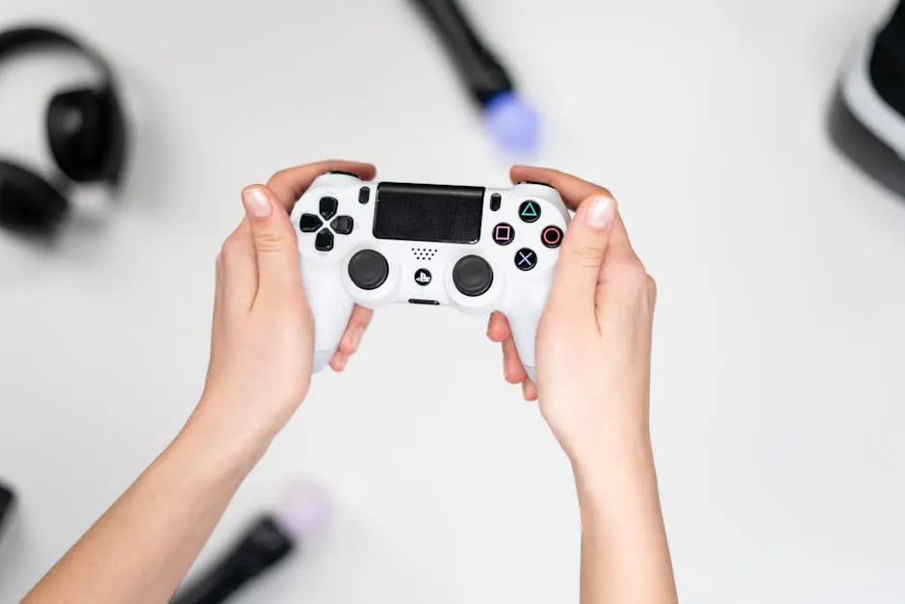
Operator: depth of the spot at pixel (687, 320)
[1] 67.1 in [2] 39.3 in
Robot: 2
Operator: depth of the headphone ear cup near (80, 132)
[1] 38.5 in [2] 24.3 in [3] 15.3 in
Robot: 1
Operator: depth of the blurred purple object near (512, 122)
[1] 22.6 in [2] 39.9 in [3] 12.7 in
Robot: 2
Operator: depth of the white game controller near (426, 250)
[1] 31.6 in [2] 18.8 in [3] 11.2 in
Robot: 1
